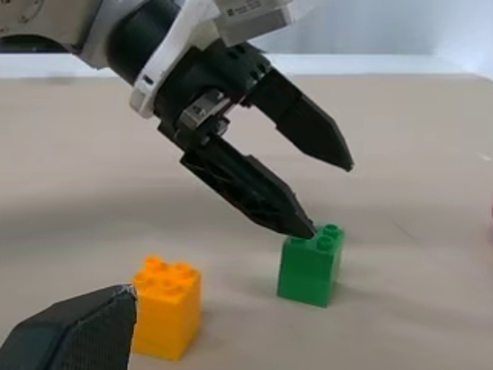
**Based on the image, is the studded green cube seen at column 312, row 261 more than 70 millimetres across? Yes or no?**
no

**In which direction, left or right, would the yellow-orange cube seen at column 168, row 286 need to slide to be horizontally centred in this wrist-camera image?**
right

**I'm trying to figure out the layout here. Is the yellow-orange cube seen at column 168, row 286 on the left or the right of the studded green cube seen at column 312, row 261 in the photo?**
left

